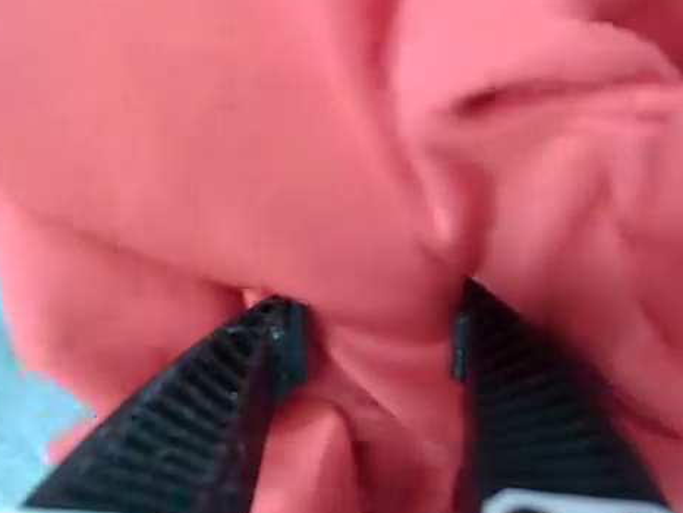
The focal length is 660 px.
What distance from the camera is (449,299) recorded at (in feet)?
0.384

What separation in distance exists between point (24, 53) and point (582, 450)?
0.102m

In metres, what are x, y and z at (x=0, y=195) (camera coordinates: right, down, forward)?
(-0.060, -0.011, 0.119)

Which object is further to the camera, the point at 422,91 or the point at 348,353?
the point at 348,353

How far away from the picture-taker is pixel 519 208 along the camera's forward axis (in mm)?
105

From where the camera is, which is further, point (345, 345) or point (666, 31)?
point (345, 345)

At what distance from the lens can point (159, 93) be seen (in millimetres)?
105

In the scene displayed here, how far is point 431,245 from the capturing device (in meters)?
0.110

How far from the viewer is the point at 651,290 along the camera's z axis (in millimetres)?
106

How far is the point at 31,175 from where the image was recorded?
0.114 metres

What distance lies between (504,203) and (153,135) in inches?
2.28

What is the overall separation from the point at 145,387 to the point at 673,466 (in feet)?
0.301

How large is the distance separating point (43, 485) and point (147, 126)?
2.15 inches

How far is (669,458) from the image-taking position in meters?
0.120

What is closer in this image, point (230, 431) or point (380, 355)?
point (230, 431)

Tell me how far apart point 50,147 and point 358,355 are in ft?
0.212

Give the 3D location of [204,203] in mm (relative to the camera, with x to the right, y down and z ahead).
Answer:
(-23, -9, 112)

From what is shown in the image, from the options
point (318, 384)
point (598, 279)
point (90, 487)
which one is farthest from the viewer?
point (318, 384)

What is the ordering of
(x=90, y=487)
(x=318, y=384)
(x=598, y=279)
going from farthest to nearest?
(x=318, y=384)
(x=598, y=279)
(x=90, y=487)

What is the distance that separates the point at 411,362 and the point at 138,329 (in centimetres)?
5.2

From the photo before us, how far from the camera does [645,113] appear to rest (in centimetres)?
9.3

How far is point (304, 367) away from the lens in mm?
125

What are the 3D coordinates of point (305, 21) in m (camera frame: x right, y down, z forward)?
(-0.005, -0.035, 0.098)
